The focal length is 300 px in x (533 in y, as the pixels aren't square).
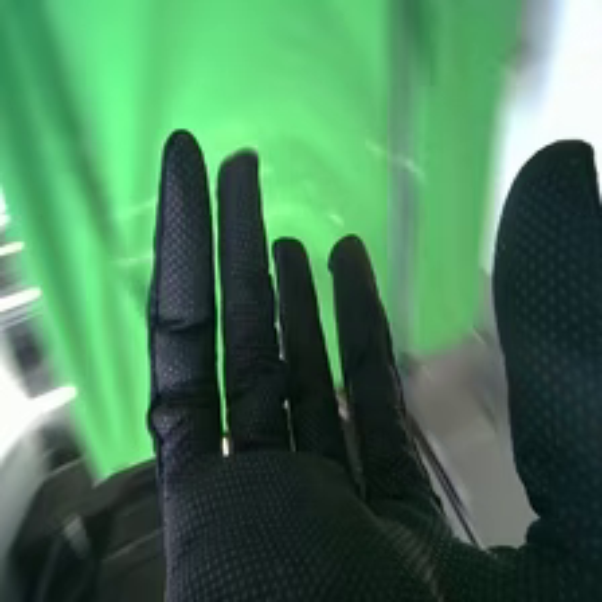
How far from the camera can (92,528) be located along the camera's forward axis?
2.459 m

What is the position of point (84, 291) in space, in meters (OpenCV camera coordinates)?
(-0.847, -0.016, 1.162)

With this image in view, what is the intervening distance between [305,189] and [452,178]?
0.649m

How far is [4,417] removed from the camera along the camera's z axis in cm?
283.0

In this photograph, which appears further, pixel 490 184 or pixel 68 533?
pixel 68 533

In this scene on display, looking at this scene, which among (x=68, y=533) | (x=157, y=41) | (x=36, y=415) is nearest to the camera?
(x=157, y=41)

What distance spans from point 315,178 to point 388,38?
0.406m

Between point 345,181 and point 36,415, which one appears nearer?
point 345,181

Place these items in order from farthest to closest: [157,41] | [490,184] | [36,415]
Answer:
[36,415]
[490,184]
[157,41]

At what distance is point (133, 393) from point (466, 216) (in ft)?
5.079

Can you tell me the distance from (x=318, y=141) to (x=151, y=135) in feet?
2.040

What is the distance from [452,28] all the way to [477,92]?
199 millimetres

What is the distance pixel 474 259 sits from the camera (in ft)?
4.792

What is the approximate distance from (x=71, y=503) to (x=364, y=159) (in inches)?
119.74

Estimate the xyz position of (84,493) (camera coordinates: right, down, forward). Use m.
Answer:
(-1.966, 0.978, 2.694)

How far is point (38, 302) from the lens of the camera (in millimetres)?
1119

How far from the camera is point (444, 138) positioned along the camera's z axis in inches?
49.85

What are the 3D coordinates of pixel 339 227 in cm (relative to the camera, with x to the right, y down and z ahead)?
(15.8, -17.9, 134.4)

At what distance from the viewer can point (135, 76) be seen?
1.020 metres

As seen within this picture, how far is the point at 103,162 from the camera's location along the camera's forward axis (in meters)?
1.071

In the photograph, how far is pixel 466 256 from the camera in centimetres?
144.1

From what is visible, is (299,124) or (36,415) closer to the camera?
(299,124)

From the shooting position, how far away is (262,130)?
1.171 metres
